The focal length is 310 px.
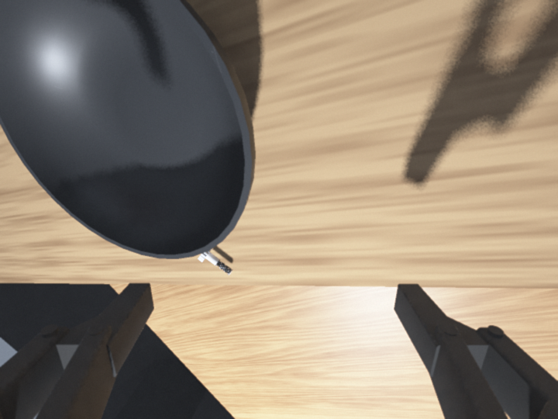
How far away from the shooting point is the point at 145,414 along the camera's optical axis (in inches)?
79.77

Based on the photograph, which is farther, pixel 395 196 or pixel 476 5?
pixel 395 196

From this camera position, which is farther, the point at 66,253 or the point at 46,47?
the point at 66,253

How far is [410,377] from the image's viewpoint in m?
0.221

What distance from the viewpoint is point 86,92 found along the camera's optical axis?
170 mm

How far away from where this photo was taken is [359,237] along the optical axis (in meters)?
0.172

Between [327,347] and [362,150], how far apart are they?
0.516ft

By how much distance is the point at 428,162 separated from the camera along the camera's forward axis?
0.459 feet

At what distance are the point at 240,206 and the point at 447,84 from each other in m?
0.098

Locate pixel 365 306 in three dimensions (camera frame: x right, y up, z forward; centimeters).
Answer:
(5.6, -6.3, 19.9)

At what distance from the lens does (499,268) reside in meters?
0.155

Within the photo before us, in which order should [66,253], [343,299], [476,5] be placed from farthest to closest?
[66,253]
[343,299]
[476,5]

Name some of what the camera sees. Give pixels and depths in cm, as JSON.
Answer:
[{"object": "bowl", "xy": [129, 119], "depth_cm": 17.5}, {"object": "bolt", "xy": [215, 261], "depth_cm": 20.8}]

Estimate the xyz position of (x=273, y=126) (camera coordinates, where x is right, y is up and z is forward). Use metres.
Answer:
(-0.003, 0.042, 0.154)

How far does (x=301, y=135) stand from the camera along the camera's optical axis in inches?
5.98

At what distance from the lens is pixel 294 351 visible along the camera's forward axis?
0.813ft

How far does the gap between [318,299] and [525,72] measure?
0.524 ft

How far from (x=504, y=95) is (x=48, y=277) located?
1.284ft
